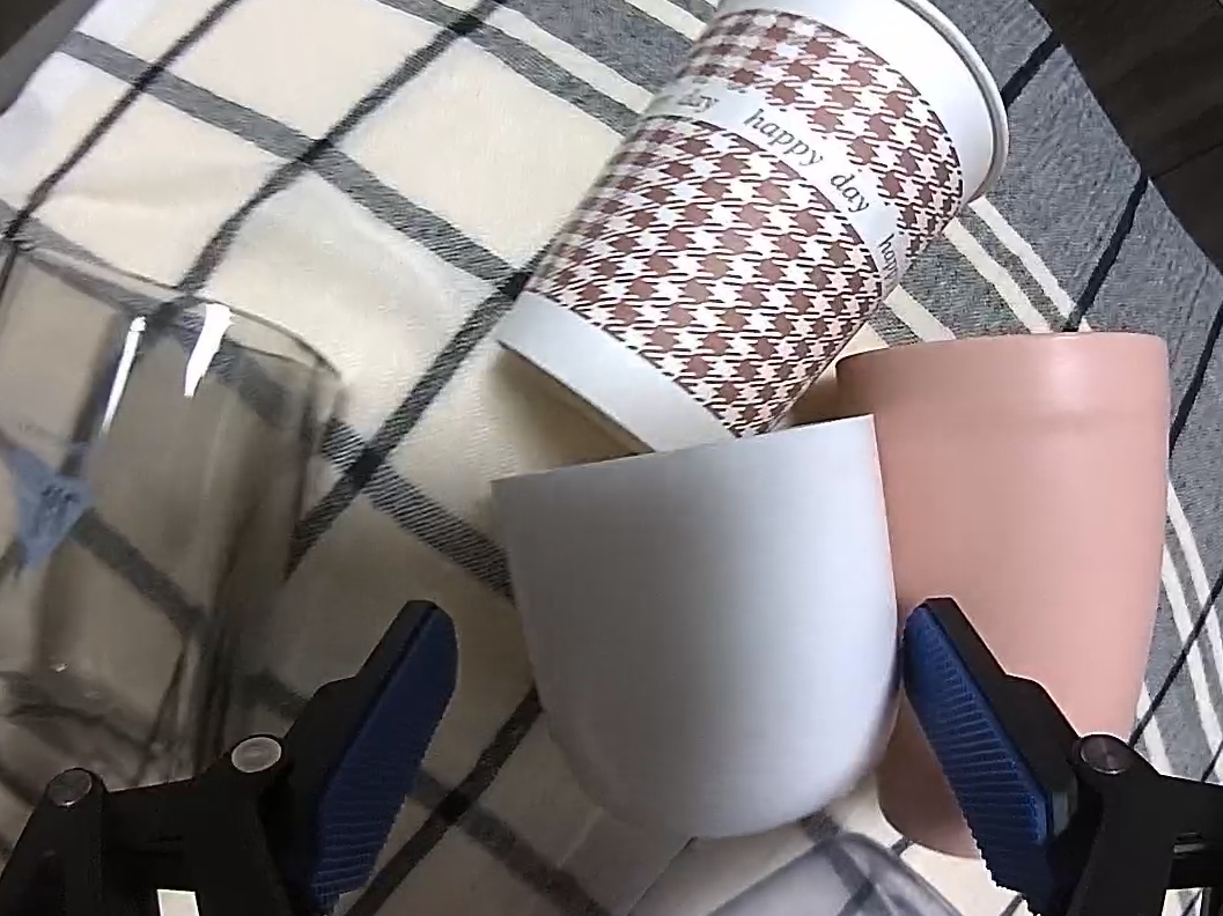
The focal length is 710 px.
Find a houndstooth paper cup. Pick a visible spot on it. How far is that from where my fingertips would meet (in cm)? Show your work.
Where the fingertips would meet: pixel (681, 616), depth ≈ 12.9 cm
Houndstooth paper cup: pixel (770, 229), depth ≈ 11.0 cm
Ahead = object depth - fingertip depth = 11.0 - 12.9 = -1.9 cm
Right of the fingertips ≈ 1.4 cm
Down from the fingertips ≈ -6.7 cm
Straight-line distance = √(ahead² + right² + down²) = √((-1.9)² + 1.4² + (-6.7)²) = 7.1 cm
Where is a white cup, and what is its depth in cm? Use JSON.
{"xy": [700, 622], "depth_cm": 9.5}
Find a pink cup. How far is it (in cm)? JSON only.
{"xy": [1024, 553], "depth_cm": 10.9}
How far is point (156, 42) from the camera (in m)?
0.135
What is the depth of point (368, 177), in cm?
14.8
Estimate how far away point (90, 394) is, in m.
0.124
